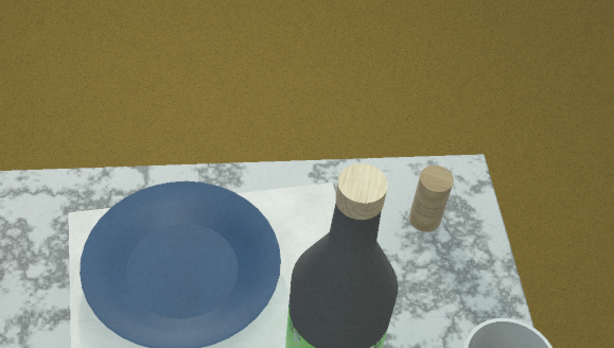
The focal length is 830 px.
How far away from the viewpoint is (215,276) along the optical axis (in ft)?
2.61

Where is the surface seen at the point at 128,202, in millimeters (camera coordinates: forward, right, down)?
(826, -178, 28)

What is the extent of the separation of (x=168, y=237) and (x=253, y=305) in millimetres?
120

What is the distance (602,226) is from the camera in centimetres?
169.5

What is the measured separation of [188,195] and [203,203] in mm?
17

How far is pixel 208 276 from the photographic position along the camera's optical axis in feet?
2.61

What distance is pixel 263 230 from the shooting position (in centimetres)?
81.5

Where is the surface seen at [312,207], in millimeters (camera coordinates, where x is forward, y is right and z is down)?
(859, 5, 35)

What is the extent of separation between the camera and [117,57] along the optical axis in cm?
191.5

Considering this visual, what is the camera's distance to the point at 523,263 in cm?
162.7

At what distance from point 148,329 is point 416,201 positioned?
287mm

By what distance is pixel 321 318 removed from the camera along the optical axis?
565 mm

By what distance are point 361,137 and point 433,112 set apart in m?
0.18

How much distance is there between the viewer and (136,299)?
2.543 ft

